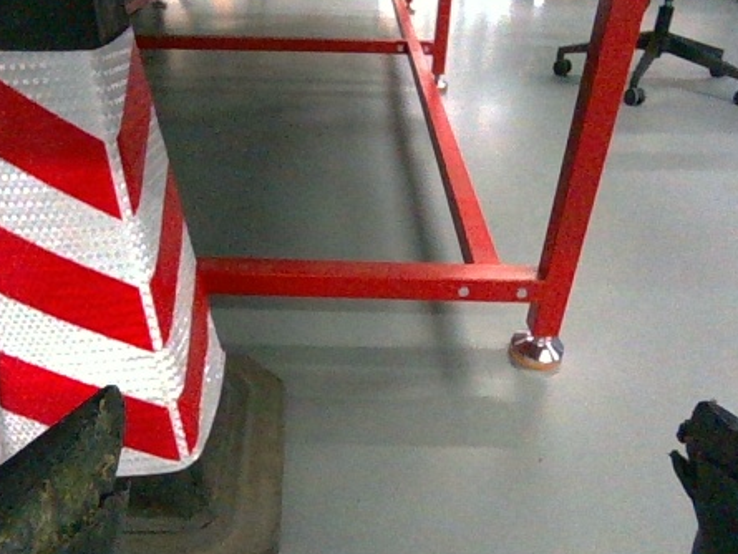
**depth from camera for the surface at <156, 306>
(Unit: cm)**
Close to 59.3 centimetres.

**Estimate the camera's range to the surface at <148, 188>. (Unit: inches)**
Depth: 22.9 inches.

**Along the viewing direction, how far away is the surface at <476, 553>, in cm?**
I'd estimate 72.4 centimetres.

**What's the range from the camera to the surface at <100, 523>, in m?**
The camera is 0.085 metres from the surface at <100, 523>.

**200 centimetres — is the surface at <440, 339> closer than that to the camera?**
yes

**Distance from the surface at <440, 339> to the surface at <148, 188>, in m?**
Estimated: 0.566 metres.

